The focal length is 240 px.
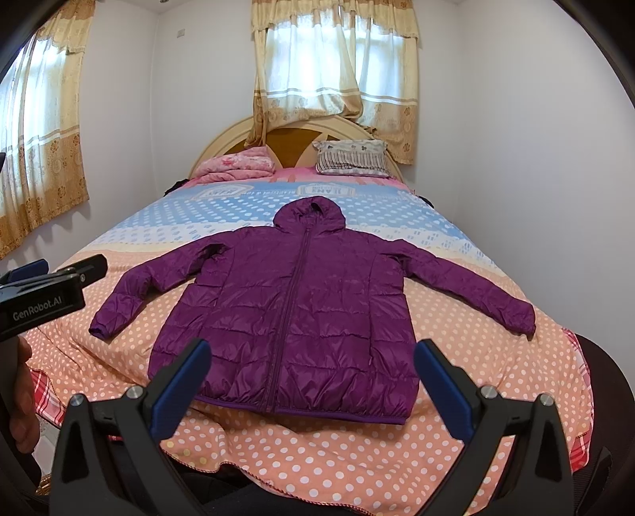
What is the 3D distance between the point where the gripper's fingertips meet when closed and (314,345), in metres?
0.227

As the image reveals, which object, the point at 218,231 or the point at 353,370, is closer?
the point at 353,370

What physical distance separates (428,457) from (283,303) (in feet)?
1.147

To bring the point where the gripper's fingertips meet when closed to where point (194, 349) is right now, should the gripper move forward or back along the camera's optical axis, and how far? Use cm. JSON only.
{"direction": "back", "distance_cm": 3.6}

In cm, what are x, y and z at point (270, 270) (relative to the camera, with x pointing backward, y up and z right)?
(-52.2, 0.3, -8.5)

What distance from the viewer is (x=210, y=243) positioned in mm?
608

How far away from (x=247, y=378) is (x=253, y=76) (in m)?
2.265

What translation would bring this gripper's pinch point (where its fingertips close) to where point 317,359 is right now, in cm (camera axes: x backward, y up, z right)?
(-19.4, -8.5, 0.8)

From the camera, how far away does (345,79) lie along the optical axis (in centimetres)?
151.2

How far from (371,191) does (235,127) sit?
4.579 feet

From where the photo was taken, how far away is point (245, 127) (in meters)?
1.799

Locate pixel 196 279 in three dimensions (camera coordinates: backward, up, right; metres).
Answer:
(-0.496, -0.018, -0.251)

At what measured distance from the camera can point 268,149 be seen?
6.095 feet

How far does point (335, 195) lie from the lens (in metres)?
1.151

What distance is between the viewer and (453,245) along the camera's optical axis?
70.2 cm

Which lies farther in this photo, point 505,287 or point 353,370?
point 505,287

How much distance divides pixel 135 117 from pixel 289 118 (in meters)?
1.550

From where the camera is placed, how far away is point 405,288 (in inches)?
19.10

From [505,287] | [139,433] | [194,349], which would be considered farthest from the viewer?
[505,287]

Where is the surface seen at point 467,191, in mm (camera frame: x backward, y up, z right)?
(-1751, 709, 1389)

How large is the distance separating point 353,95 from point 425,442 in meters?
2.128

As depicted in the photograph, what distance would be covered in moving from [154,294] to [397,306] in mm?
509

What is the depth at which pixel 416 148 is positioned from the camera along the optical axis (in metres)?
1.799

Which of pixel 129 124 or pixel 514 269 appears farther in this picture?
pixel 129 124

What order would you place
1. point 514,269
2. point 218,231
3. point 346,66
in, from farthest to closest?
1. point 346,66
2. point 514,269
3. point 218,231

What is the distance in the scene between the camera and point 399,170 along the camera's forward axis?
1918 mm

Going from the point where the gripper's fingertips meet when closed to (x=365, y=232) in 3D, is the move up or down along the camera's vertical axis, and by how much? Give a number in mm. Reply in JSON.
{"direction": "up", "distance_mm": 165}
